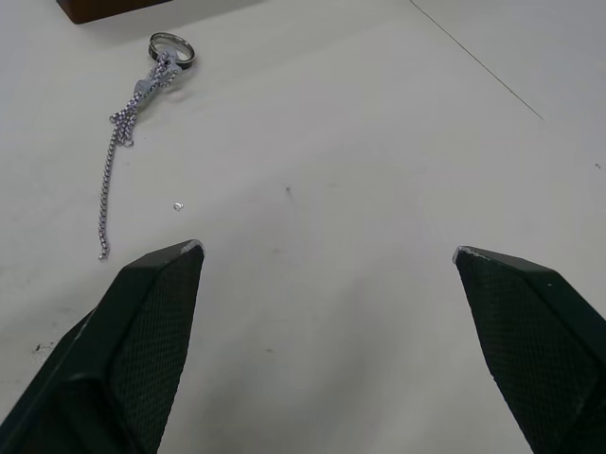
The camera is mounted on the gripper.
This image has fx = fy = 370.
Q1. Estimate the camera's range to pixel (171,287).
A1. 78 mm.

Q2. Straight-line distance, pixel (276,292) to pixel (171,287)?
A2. 67 mm.

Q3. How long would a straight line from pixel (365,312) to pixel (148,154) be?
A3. 113 mm.

